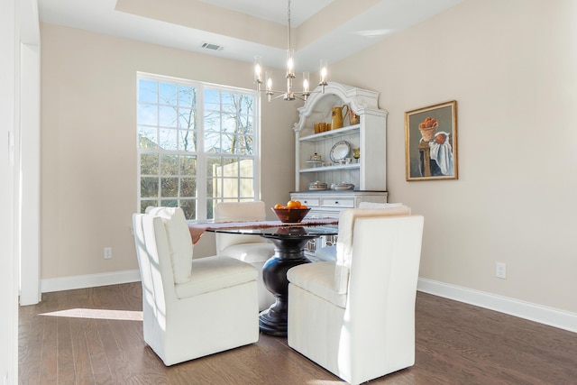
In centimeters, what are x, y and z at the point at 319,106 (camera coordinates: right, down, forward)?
(42, -115, 511)

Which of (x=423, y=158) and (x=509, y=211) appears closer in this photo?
(x=509, y=211)

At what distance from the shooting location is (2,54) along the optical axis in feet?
4.10

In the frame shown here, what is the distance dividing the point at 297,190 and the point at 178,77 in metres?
2.05

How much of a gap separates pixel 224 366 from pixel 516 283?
2433 mm

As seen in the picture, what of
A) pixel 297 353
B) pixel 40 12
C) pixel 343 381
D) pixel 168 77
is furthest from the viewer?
pixel 168 77

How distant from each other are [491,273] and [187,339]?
2.59 metres

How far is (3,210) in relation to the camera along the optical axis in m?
1.23

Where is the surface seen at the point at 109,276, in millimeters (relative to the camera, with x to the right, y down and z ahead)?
(-1939, 908, 4137)

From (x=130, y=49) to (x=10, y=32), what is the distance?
3252mm

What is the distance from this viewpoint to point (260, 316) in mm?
2896

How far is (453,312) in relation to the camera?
3174 millimetres

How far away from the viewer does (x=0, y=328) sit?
3.94ft

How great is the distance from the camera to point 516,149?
3125 millimetres

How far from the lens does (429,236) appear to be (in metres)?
3.84

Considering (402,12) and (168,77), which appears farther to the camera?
(168,77)

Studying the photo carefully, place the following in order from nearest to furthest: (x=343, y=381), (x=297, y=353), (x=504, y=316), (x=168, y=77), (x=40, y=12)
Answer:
(x=343, y=381) → (x=297, y=353) → (x=504, y=316) → (x=40, y=12) → (x=168, y=77)

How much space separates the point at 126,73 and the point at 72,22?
68 cm

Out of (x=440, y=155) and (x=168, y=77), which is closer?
(x=440, y=155)

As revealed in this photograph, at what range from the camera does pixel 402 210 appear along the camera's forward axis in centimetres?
221

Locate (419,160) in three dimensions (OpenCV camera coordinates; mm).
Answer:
(1345, -333, 3914)

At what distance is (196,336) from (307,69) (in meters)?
4.15

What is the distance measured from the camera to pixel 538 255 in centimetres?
298
